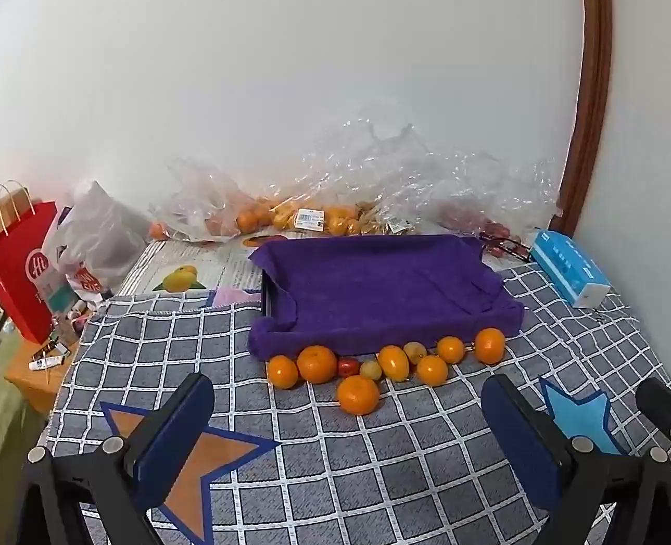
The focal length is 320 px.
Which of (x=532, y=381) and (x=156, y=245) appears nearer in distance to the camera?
(x=532, y=381)

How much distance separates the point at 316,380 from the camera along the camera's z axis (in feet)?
1.02

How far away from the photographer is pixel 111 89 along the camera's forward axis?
0.47 meters

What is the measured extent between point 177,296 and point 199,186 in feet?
0.55

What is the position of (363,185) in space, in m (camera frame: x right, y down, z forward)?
(0.051, -0.163, 0.584)

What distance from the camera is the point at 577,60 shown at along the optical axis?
18.57 inches

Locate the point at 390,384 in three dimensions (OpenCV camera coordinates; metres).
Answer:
(0.058, 0.119, 0.321)

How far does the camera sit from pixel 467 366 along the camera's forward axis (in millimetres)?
341

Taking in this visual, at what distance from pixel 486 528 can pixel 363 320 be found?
0.921ft

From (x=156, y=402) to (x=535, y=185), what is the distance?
74.9cm

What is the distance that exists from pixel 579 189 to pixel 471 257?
1.491ft

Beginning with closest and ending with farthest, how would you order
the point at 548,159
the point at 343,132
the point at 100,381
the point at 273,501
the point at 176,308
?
the point at 273,501 → the point at 100,381 → the point at 176,308 → the point at 343,132 → the point at 548,159

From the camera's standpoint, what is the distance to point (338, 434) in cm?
26.9

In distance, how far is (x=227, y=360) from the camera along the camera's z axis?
338mm

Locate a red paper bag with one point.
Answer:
[22, 266]

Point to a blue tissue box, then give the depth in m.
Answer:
[567,266], 0.430 m

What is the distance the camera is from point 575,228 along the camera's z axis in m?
0.66

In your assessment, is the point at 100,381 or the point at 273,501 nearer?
the point at 273,501

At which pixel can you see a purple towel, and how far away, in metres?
[380, 287], 0.454 metres

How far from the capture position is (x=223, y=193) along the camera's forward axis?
46.0cm
